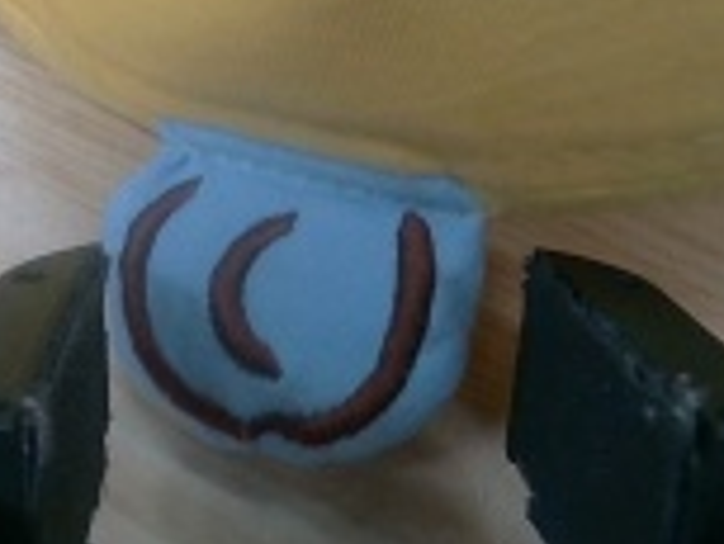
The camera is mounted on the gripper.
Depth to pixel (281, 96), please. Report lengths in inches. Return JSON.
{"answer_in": 4.2}

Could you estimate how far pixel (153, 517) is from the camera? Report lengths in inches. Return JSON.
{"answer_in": 4.6}

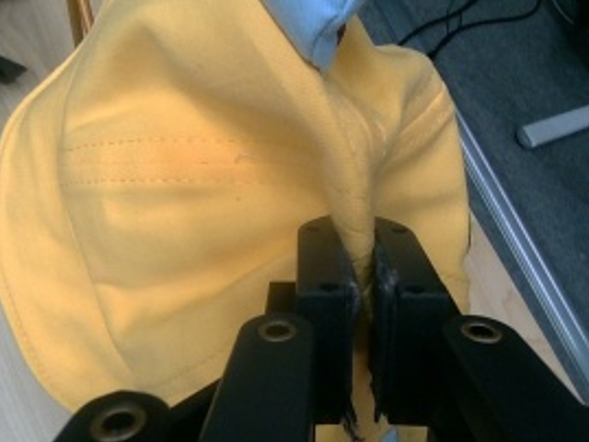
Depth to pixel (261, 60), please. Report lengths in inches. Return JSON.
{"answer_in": 3.8}

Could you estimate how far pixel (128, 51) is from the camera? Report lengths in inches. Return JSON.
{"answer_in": 5.0}

